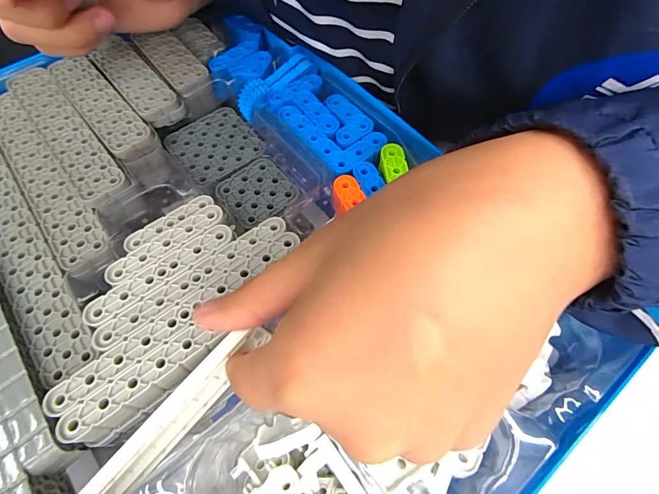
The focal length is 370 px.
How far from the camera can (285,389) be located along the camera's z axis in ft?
0.284

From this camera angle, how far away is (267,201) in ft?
0.681

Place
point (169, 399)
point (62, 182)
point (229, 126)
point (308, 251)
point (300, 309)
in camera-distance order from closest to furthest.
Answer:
point (300, 309) → point (308, 251) → point (169, 399) → point (62, 182) → point (229, 126)

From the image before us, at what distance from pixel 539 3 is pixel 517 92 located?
0.040 meters

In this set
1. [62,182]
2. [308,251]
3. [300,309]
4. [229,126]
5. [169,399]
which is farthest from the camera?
[229,126]

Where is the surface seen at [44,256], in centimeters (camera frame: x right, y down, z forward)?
(-14.5, 0.5, 18.7)

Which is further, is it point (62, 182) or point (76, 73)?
point (76, 73)

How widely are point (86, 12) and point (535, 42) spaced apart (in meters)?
0.220

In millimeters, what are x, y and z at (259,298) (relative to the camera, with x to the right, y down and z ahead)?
(-25, 18, 130)

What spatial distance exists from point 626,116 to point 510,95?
7.6cm

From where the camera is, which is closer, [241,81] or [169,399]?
[169,399]

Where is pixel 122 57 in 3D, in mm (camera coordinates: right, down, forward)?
(-139, -128, 247)

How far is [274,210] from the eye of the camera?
20.4cm

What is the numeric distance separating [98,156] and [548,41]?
230 mm

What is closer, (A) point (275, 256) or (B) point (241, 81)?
(A) point (275, 256)

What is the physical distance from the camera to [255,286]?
132 millimetres

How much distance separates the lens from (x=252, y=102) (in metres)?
0.231

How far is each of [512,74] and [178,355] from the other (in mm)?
196

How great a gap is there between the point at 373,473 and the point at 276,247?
4.24 inches

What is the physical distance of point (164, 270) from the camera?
176 millimetres

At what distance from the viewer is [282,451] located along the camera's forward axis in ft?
0.541

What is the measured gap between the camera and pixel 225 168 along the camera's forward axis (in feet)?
0.737

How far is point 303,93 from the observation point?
0.230m
